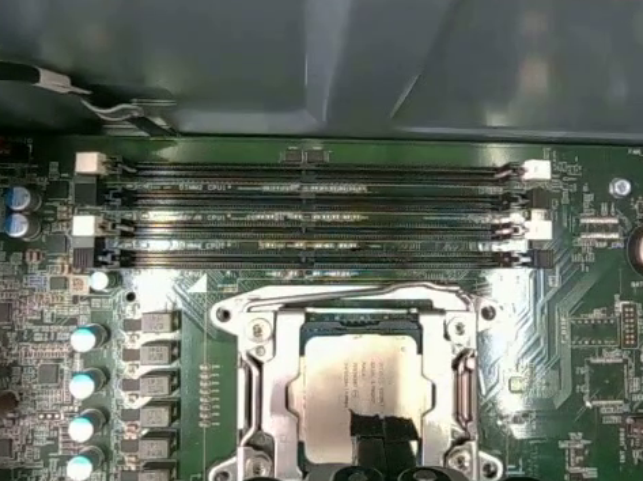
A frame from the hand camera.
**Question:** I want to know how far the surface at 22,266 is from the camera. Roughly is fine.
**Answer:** 19 cm

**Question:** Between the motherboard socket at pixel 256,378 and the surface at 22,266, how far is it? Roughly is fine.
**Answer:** 9 cm

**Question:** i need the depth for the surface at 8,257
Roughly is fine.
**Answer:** 19 cm

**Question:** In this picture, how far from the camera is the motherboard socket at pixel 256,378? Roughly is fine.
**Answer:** 19 cm

